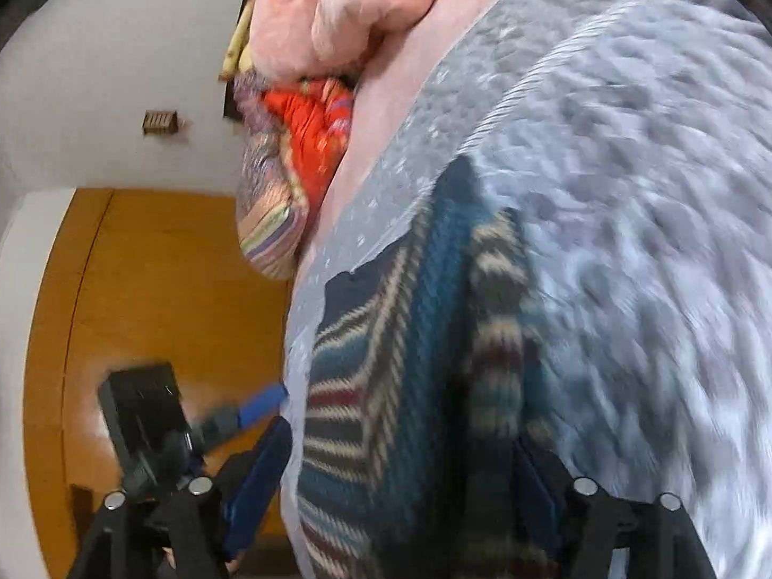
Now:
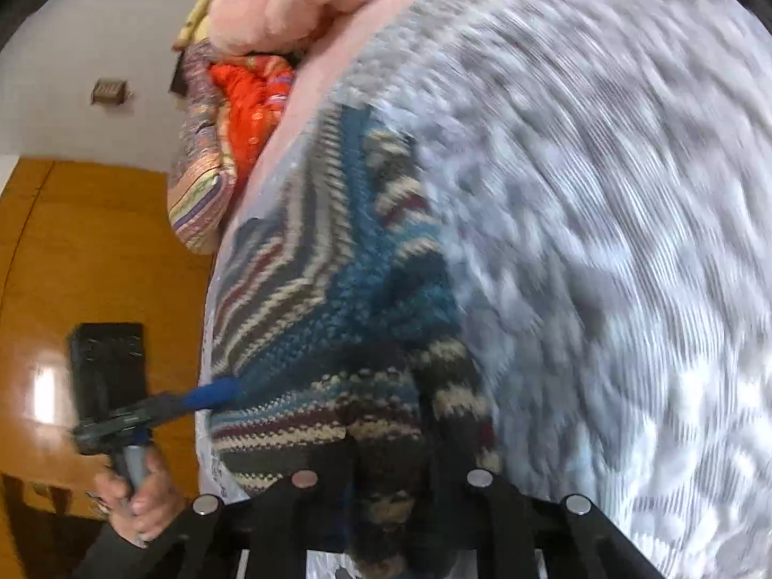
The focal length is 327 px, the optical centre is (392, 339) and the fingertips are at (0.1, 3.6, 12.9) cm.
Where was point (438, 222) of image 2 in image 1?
[555, 323]
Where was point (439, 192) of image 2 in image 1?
[556, 288]
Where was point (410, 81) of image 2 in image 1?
[504, 132]
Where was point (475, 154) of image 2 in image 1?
[597, 250]
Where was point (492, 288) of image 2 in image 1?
[615, 418]
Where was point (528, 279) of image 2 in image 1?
[652, 422]
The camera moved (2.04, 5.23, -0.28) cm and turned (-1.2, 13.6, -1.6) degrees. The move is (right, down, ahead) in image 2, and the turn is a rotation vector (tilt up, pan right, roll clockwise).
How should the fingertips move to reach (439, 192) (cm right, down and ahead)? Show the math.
Match in image 1: (556, 288)
Lens distortion: too large to triangulate
Depth by eye ~ 15.5 cm
Right of the camera ~ 2.4 cm
Down from the camera ~ -7.5 cm
Offset = (right, down, depth) - fingertips = (2.4, -7.5, 15.5) - (0.1, 3.6, 12.9) = (2.3, -11.1, 2.6) cm
Between the fingers? no
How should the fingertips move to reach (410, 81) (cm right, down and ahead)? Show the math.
Match in image 1: (504, 132)
Lens distortion: too large to triangulate
Depth by eye ~ 19.1 cm
Right of the camera ~ 1.4 cm
Down from the camera ~ -19.7 cm
Offset = (right, down, depth) - fingertips = (1.4, -19.7, 19.1) - (0.1, 3.6, 12.9) = (1.3, -23.3, 6.2) cm
Between the fingers? no
